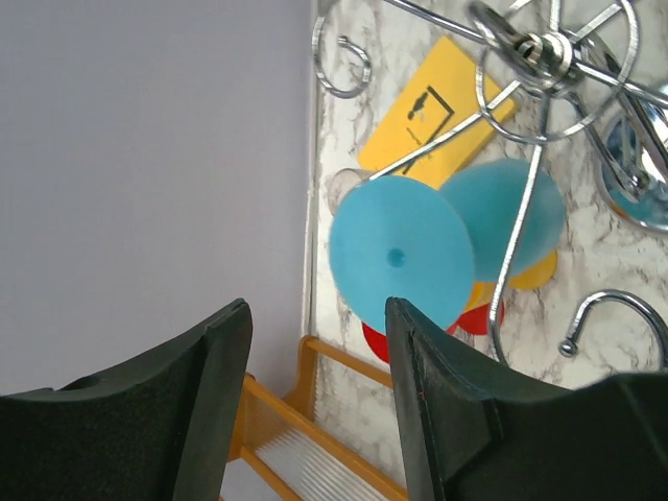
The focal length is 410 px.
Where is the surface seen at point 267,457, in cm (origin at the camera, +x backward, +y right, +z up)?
(-66.3, -11.4, -32.9)

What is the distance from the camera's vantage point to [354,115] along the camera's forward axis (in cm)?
67.5

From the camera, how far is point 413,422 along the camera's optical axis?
10.2 centimetres

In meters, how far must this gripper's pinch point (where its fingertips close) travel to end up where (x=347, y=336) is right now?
0.580

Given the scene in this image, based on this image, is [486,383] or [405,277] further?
[405,277]

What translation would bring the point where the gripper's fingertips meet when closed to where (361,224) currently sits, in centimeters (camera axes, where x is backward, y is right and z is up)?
(-4.6, 1.9, 3.3)

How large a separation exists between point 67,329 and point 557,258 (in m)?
0.622

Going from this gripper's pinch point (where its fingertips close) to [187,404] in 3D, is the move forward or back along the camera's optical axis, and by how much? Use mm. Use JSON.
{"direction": "back", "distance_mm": 64}

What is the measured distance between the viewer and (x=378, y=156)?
2.035 ft

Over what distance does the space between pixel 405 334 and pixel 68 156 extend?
575mm

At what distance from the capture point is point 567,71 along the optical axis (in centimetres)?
14.8

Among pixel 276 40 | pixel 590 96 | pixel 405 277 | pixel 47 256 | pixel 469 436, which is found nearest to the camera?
pixel 469 436

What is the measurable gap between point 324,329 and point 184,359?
26.94 inches

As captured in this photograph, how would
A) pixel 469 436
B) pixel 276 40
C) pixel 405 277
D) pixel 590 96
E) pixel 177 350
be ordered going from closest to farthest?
pixel 469 436 < pixel 177 350 < pixel 405 277 < pixel 590 96 < pixel 276 40

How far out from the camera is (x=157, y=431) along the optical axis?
71 millimetres

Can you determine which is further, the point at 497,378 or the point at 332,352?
the point at 332,352

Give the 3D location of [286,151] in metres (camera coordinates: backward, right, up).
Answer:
(-0.747, -0.094, 0.190)

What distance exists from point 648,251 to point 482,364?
407 millimetres

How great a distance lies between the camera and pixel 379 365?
659mm

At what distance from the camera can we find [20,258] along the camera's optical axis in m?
0.504

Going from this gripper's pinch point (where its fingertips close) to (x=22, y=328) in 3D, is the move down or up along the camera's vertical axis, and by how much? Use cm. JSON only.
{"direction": "down", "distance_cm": 7.3}

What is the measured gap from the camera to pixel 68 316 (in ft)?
1.785

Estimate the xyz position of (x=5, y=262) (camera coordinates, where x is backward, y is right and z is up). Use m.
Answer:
(-0.495, -0.406, -0.008)

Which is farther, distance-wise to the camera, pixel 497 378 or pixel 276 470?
pixel 276 470

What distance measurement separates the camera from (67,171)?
52.7 cm

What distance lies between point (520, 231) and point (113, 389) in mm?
155

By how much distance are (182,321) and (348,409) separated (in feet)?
1.056
